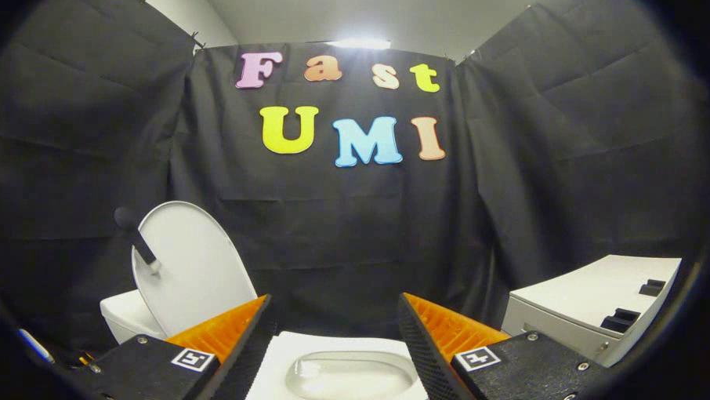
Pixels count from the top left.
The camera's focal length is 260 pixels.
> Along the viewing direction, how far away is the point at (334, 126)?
Approximately 1345 mm
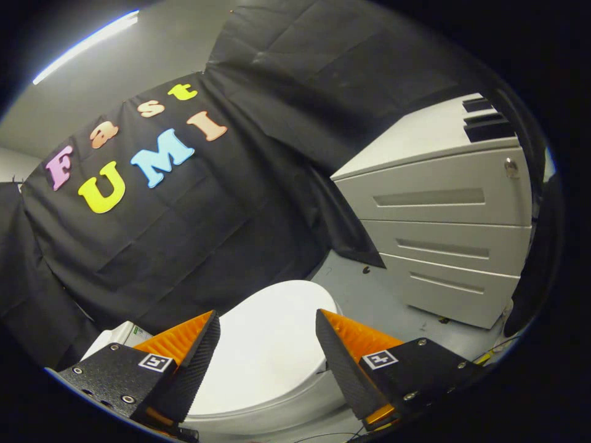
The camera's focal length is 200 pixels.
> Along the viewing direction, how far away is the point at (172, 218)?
Approximately 930 mm
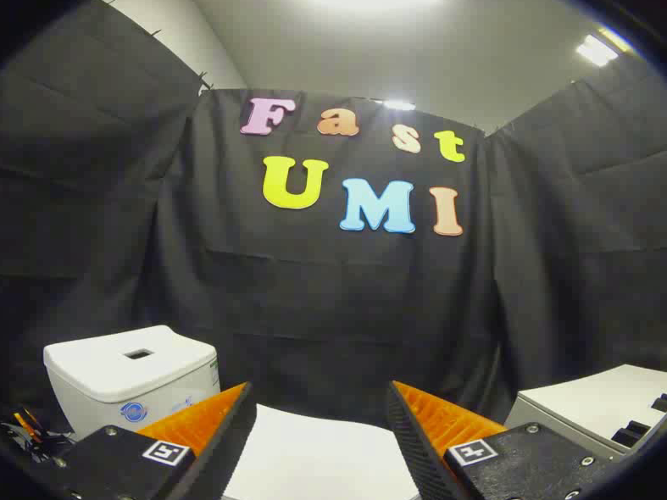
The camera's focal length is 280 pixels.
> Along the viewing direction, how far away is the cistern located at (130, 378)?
Approximately 234 mm
